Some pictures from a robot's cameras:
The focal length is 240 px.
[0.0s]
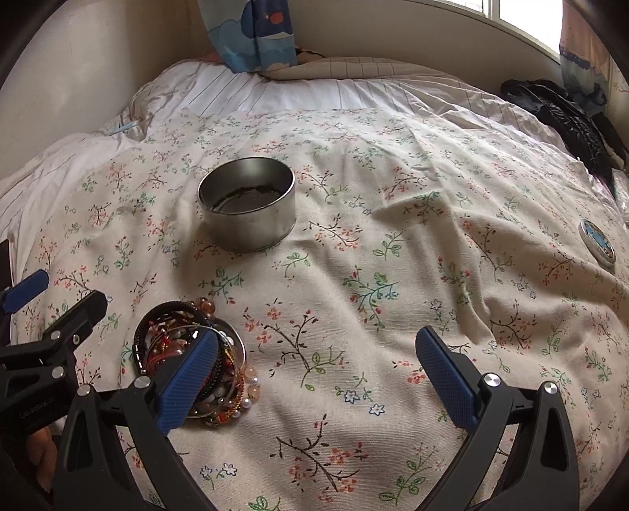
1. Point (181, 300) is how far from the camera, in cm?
From the viewpoint of this photo, point (181, 300) is 19.6cm away.
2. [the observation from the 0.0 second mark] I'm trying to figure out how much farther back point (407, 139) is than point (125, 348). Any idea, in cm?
Along the optical axis, point (407, 139) lies beyond point (125, 348) by 20.9cm.
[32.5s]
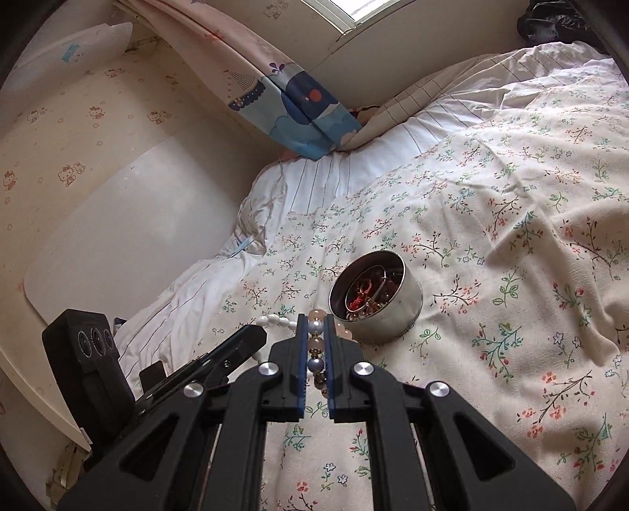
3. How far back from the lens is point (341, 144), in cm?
Looking through the camera, point (341, 144) is about 88.3cm away.
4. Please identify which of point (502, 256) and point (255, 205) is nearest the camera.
In the comparison between point (502, 256) and point (255, 205), the closer to the camera is point (502, 256).
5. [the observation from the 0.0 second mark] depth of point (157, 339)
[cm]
The depth of point (157, 339) is 14.9cm.
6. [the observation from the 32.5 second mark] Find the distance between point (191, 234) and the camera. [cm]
In camera coordinates, point (191, 234) has a depth of 85.8cm.
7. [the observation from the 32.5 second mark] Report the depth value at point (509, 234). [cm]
The distance from the camera to point (509, 234) is 17.6cm.
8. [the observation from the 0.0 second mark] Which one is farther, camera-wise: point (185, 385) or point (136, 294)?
Out of point (185, 385) and point (136, 294), the one further from the camera is point (136, 294).
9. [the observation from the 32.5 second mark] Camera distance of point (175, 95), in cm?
The range from the camera to point (175, 95) is 92.6cm.
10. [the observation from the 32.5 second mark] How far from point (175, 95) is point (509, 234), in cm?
The actual distance between point (509, 234) and point (175, 95) is close to 152.5cm.
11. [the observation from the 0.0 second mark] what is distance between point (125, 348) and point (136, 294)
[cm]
The direct distance between point (125, 348) and point (136, 294) works out to 7.8cm.
